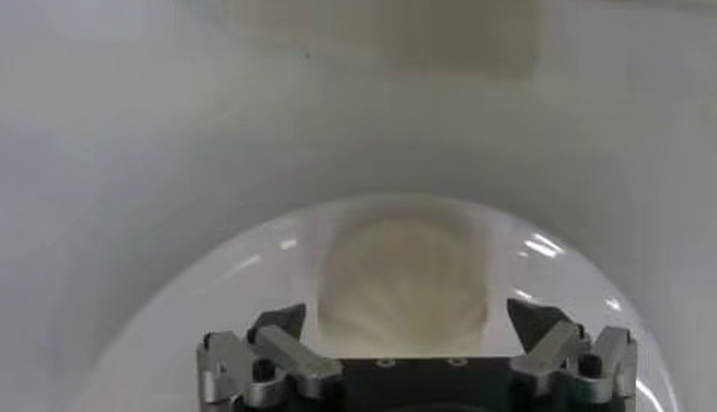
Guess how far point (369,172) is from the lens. 0.254m
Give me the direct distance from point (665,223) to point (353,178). 0.183m
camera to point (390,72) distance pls 0.256m
